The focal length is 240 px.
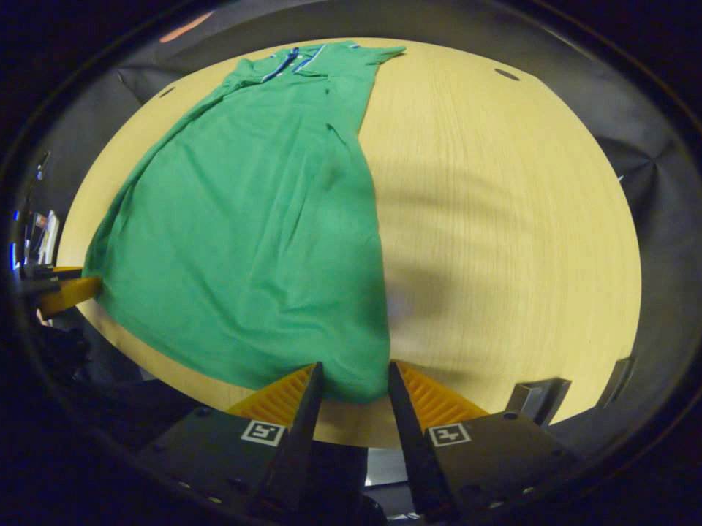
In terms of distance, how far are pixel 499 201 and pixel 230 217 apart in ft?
0.61

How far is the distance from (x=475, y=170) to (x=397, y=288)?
0.368 feet

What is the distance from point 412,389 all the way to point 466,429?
0.04 metres

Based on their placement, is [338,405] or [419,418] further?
[338,405]

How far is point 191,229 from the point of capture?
0.15 meters

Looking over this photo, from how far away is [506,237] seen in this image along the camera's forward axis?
13.5 cm

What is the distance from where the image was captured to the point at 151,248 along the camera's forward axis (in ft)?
0.51

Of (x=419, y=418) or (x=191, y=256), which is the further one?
(x=191, y=256)

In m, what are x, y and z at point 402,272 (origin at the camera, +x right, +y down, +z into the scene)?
(0.030, 0.006, 0.138)

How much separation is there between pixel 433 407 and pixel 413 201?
129 millimetres

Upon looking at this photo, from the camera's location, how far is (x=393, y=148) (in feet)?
0.50

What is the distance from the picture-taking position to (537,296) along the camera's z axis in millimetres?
126

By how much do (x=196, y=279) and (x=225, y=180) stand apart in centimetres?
8.7

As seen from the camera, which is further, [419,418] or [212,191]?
[212,191]

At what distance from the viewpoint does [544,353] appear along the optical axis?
0.12 meters

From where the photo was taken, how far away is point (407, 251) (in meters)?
0.14

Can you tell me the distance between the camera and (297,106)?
6.57 inches

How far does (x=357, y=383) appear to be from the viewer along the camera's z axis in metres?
0.12

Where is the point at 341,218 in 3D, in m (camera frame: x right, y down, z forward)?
(-0.006, -0.031, 0.144)

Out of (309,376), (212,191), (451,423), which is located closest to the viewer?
(451,423)

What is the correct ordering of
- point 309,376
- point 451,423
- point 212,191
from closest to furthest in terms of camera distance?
point 451,423 < point 309,376 < point 212,191

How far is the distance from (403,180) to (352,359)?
5.13 inches

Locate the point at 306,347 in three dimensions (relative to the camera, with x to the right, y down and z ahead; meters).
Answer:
(-0.027, 0.056, 0.132)
